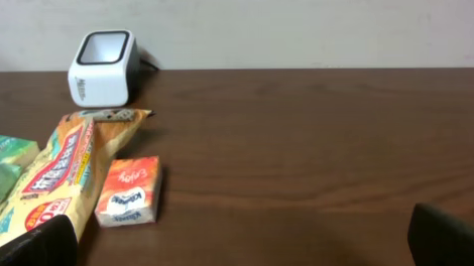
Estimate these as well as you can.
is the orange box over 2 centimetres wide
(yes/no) Yes.
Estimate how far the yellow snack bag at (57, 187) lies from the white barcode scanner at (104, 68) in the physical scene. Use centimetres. 23.2 centimetres.
